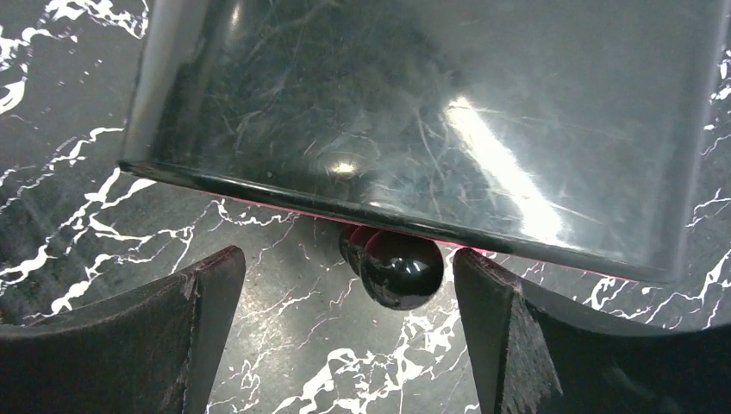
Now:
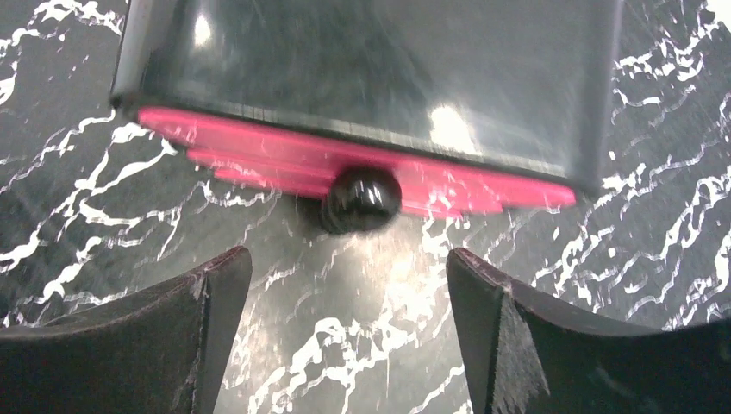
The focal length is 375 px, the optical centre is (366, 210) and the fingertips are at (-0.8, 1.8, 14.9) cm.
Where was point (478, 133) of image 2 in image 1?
[546, 215]
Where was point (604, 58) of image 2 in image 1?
[696, 124]
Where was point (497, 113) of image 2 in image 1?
[568, 194]
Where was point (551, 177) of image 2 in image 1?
[622, 265]
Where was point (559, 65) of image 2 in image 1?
[645, 139]
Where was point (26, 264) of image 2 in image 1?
[34, 277]
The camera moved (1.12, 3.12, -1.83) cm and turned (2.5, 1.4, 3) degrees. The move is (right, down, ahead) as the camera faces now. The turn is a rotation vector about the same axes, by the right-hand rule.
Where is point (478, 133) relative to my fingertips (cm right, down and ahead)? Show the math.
Match in image 1: (546, 215)
Lens distortion: small
Corrected for the turn = (546, 215) rotated by (-2.5, -1.4, -3) degrees = (535, 222)
Shift in y = 222 - 133 = 89 px
Pixels from centre = 222 - 210 = 12 px
Depth = (focal length · move down - pixels from centre · move ahead) / shift = (375 · 3.12 - 12 · (-1.83)) / 89 = (1170 - (-21.96)) / 89 = 1191.96 / 89 = 13.4 cm
Right of the camera = (x - centre x) · depth / focal length = (478 - 366) · 13.4 / 375 = 4.0 cm
Down from the camera = (y - centre y) · depth / focal length = (133 - 210) · 13.4 / 375 = -2.8 cm
Offset = (right, down, depth) - fingertips = (4.0, -2.8, 13.4) - (-0.8, 1.8, 14.9) = (4.8, -4.6, -1.5) cm
Between the fingers? no
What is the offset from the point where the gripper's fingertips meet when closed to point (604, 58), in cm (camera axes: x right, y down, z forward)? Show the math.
Match in image 1: (696, 124)
Lens distortion: small
Corrected for the turn = (696, 124) rotated by (-2.5, -1.4, -3) degrees = (673, 126)
Shift in x = 673 - 604 = 69 px
Pixels from centre = 673 - 366 = 307 px
Depth = (focal length · move right - pixels from centre · move ahead) / shift = (375 · 1.12 - 307 · (-1.83)) / 69 = (420 - (-561.81)) / 69 = 981.81 / 69 = 14.2 cm
Right of the camera ≈ 9.2 cm
Down from the camera ≈ -5.9 cm
Offset = (right, down, depth) - fingertips = (9.2, -5.9, 14.2) - (-0.8, 1.8, 14.9) = (10.0, -7.7, -0.7) cm
Between the fingers? no
